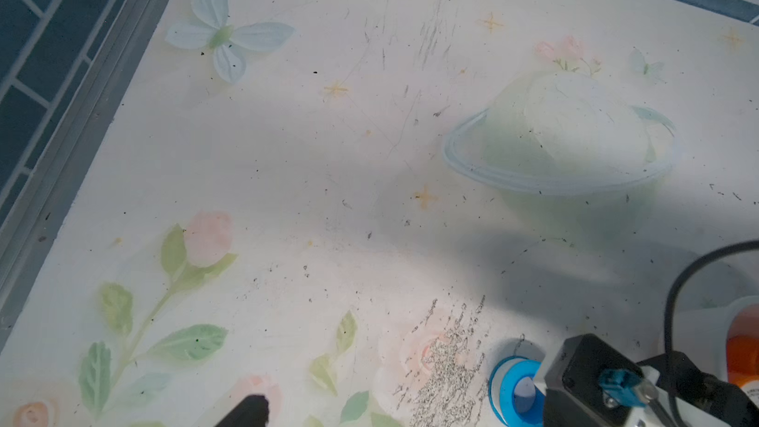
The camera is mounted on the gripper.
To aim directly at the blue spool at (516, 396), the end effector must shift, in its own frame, down.
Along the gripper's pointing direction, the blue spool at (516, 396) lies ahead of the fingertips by 0.11 m.
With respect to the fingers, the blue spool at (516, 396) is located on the right.
